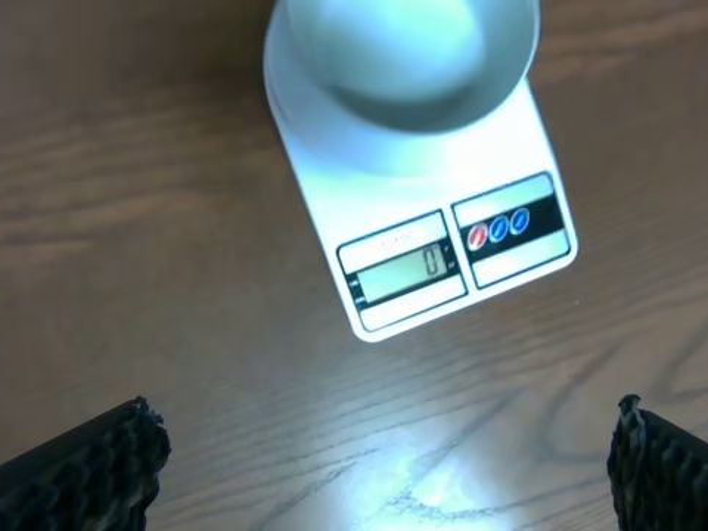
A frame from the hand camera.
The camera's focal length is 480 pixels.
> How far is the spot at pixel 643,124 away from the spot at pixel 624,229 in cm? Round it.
Looks like 7 cm.
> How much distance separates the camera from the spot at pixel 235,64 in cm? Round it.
It's roughly 30 cm from the lens.
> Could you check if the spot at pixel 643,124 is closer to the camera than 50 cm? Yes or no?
Yes
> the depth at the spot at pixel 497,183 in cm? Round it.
I'd say 29 cm.
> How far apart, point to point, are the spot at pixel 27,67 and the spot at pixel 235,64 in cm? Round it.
Roughly 12 cm.
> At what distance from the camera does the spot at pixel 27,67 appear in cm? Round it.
Its depth is about 29 cm.
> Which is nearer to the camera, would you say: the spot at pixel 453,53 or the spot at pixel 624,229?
The spot at pixel 453,53, it seems.
